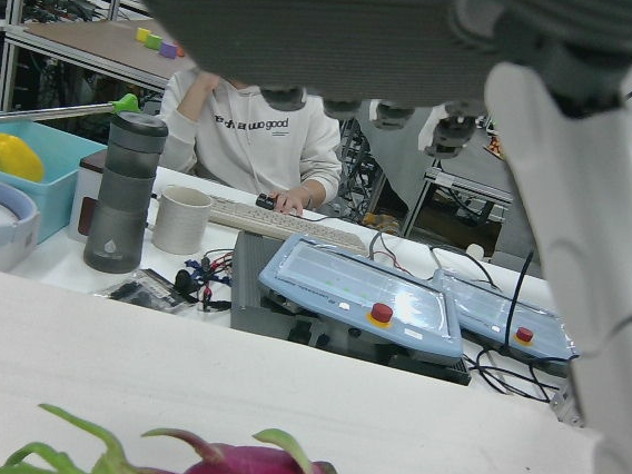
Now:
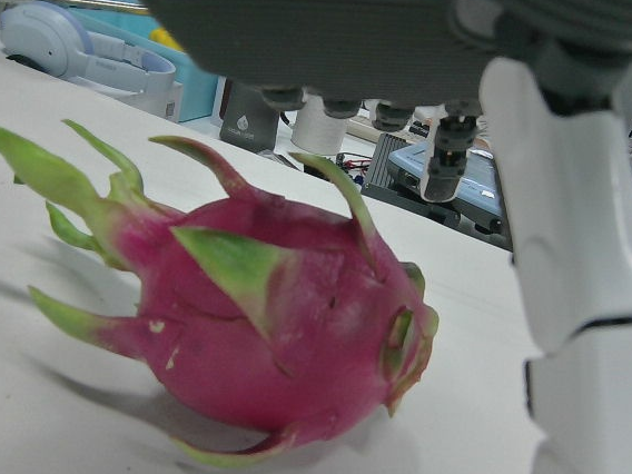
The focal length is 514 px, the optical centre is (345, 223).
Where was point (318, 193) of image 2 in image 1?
[213, 342]
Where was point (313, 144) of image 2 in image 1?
[178, 242]
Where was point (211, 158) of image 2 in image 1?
[192, 441]
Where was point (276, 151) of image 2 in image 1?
[143, 265]
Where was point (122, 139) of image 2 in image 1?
[23, 327]
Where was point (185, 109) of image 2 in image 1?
[42, 231]
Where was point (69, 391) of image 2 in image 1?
out of view
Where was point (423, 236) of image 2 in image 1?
[304, 367]
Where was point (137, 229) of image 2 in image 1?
out of view
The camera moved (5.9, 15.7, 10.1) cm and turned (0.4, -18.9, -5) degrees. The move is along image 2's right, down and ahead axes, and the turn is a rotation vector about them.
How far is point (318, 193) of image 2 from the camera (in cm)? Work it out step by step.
In image 1: (213, 342)
Lens distortion: small
Without the rotation = (213, 342) rotated by (-0.4, 18.9, 5) degrees = (375, 338)
Shift in y = 338 - 193 = 145 px
Pixels from centre = 338 - 223 = 115 px
Depth = (focal length · move down - pixels from centre · move ahead) / shift = (514 · 15.7 - 115 · 10.1) / 145 = (8069.8 - 1161.5) / 145 = 6908.3 / 145 = 47.6 cm
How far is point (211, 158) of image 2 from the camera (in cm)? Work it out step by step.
In image 1: (192, 441)
Lens distortion: small
Without the rotation = (192, 441) rotated by (-0.4, 18.9, 5) degrees = (348, 429)
Shift in y = 429 - 158 = 271 px
Pixels from centre = 429 - 223 = 206 px
Depth = (focal length · move down - pixels from centre · move ahead) / shift = (514 · 15.7 - 206 · 10.1) / 271 = (8069.8 - 2080.6) / 271 = 5989.2 / 271 = 22.1 cm
